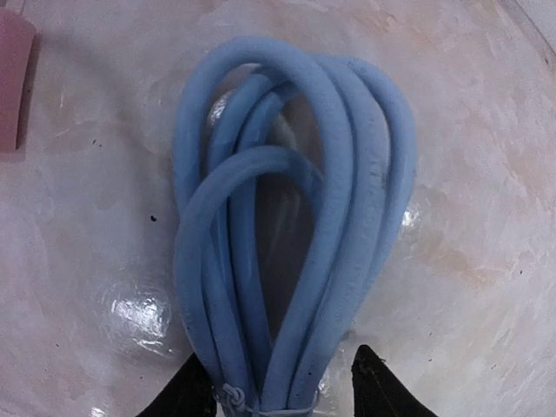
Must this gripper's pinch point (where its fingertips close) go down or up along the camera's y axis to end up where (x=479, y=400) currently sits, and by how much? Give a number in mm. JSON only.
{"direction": "down", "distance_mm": 62}

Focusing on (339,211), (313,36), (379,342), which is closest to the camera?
(339,211)

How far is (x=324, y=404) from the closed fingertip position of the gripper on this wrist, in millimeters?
37

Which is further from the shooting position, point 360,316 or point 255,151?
point 360,316

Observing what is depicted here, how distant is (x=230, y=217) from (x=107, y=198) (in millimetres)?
39

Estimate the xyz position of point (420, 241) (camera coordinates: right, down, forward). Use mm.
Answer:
(50, 12, 101)

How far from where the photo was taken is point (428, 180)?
0.097 metres

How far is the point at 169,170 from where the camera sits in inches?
3.31

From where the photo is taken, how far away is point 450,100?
0.308 ft

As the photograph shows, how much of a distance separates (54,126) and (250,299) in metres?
0.081

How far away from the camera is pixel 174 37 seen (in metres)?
0.078

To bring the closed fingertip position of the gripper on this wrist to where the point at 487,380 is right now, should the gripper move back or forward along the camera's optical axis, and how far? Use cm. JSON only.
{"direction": "forward", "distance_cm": 3.1}

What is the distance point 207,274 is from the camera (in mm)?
76

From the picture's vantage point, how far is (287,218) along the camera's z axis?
3.61 inches

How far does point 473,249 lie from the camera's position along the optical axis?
0.106 metres

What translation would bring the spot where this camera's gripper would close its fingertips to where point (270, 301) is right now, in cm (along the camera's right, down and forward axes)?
(-0.4, -2.1, 0.1)

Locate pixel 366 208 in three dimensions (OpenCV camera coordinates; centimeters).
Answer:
(1.8, 0.0, 6.3)

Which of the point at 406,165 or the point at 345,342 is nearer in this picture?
the point at 406,165

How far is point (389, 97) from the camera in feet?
0.224

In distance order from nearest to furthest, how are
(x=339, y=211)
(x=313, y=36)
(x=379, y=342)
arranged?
1. (x=339, y=211)
2. (x=313, y=36)
3. (x=379, y=342)

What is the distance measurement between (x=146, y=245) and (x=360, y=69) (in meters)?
0.077

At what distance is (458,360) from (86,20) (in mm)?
203

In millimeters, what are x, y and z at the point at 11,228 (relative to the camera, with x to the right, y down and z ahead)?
(-92, 7, 78)

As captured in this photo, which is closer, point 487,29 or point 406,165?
point 406,165

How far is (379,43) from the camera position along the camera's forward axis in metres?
0.087

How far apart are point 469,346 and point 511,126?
10.1 centimetres

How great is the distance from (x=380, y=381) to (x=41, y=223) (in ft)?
0.370
